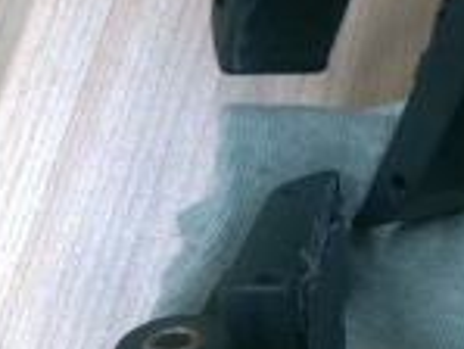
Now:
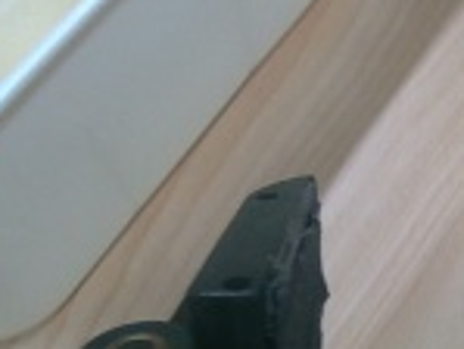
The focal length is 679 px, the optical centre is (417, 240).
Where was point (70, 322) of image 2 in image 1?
out of view
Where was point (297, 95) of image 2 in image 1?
out of view
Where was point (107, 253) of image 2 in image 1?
out of view
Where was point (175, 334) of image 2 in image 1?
on the gripper
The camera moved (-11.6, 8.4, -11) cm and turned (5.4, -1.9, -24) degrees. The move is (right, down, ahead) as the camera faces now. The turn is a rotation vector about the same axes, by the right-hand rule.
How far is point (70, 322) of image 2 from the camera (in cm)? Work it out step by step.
Same point in image 1: out of view, so can't triangulate
Depth by eye: about 18.6 cm
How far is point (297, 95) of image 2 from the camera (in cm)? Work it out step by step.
Same point in image 1: out of view, so can't triangulate
Depth by eye: about 21.8 cm
